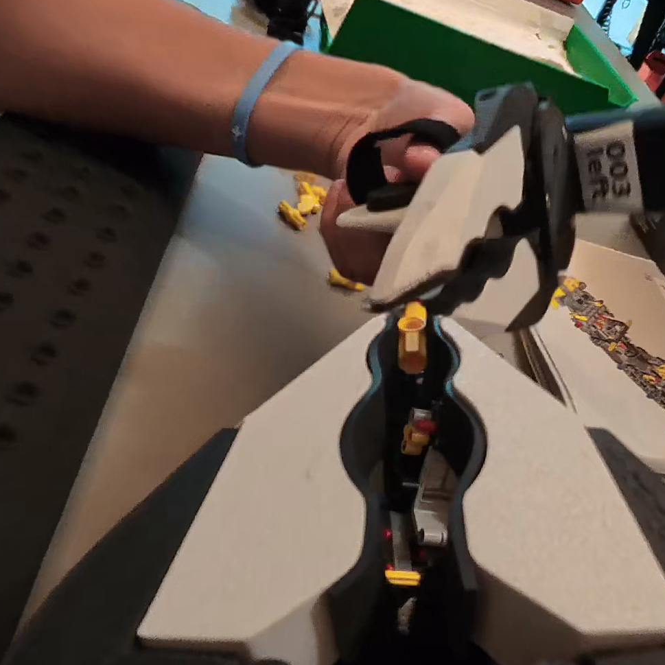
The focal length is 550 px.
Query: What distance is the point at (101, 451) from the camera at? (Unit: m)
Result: 0.25 metres
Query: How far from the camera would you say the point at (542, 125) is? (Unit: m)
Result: 0.22 metres
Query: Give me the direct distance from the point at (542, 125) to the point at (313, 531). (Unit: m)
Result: 0.20 metres
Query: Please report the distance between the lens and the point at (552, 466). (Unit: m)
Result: 0.08 metres
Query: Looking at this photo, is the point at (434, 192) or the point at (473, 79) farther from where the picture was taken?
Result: The point at (473, 79)
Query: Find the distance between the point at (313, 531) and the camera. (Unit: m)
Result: 0.08 metres
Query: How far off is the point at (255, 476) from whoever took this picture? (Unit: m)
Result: 0.09 metres
